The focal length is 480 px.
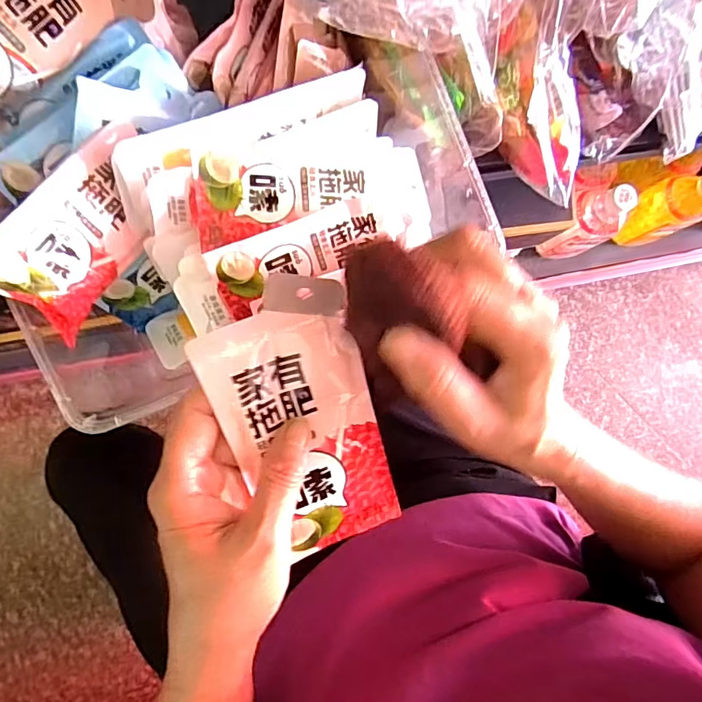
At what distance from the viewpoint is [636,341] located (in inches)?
41.38

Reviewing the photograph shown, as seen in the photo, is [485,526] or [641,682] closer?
[641,682]

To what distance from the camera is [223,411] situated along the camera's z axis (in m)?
0.23

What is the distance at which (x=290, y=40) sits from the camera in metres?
0.38

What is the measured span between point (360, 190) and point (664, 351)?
3.239 feet

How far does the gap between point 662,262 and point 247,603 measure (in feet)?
3.57

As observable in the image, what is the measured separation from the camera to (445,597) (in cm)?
29.0

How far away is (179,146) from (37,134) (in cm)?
10.3

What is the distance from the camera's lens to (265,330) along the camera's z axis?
0.728 ft

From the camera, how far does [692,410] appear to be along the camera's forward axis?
1.05 metres

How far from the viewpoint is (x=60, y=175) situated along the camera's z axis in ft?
1.01

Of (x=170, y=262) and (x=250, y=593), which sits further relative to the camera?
(x=170, y=262)

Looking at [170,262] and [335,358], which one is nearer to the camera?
[335,358]

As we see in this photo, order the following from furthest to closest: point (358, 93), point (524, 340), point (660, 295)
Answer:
1. point (660, 295)
2. point (358, 93)
3. point (524, 340)

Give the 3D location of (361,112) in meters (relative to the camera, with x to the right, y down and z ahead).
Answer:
(0.009, -0.185, 0.396)

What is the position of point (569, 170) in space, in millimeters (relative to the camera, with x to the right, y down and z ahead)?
(202, -165, 453)

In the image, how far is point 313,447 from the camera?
24.4 centimetres

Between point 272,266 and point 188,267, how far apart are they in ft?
0.20

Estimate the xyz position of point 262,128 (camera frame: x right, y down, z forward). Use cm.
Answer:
(-6.2, -15.6, 36.1)

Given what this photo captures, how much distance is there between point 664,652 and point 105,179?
1.336 ft

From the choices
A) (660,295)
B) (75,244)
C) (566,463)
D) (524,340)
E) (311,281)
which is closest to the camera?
(524,340)

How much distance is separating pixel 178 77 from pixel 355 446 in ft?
0.95

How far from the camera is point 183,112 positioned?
0.36 meters
